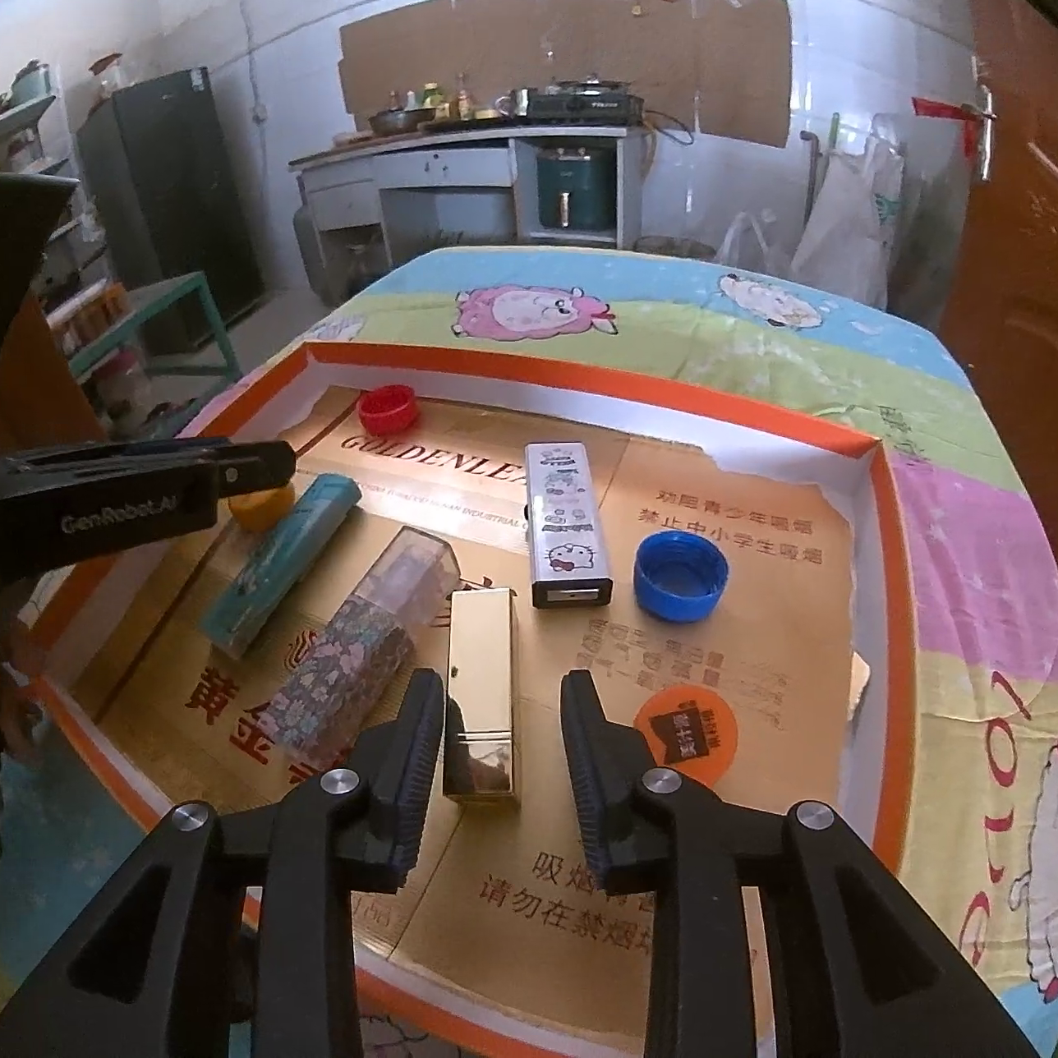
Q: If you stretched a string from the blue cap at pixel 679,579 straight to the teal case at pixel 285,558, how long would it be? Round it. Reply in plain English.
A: From the blue cap at pixel 679,579 to the teal case at pixel 285,558 it is 0.14 meters.
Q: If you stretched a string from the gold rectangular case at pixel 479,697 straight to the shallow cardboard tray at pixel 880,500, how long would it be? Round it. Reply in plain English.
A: From the gold rectangular case at pixel 479,697 to the shallow cardboard tray it is 0.16 meters.
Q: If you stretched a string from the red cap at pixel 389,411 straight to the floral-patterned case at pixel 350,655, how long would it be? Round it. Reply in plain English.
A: From the red cap at pixel 389,411 to the floral-patterned case at pixel 350,655 it is 0.15 meters.
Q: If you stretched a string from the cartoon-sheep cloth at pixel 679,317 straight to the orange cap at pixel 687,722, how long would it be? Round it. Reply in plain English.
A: From the cartoon-sheep cloth to the orange cap at pixel 687,722 it is 0.29 meters.
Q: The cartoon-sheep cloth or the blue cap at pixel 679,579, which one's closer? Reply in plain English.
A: Of the blue cap at pixel 679,579 and the cartoon-sheep cloth, the camera is closer to the blue cap.
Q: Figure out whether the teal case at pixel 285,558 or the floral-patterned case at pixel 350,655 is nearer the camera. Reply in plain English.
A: Comparing how far the floral-patterned case at pixel 350,655 and the teal case at pixel 285,558 are from the camera, the nearer is the floral-patterned case.
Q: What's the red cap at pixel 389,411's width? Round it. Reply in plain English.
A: Measured across, the red cap at pixel 389,411 comes to 0.03 meters.
